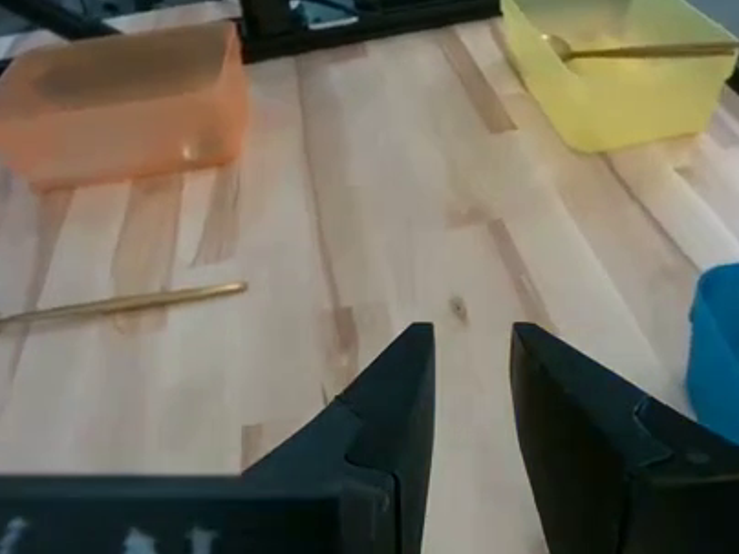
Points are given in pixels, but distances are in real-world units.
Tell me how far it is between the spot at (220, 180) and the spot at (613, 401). About 43.0 cm
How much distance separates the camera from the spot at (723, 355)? About 22.7 cm
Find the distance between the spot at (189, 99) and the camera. About 44.1 cm
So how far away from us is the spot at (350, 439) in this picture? About 6.6 cm
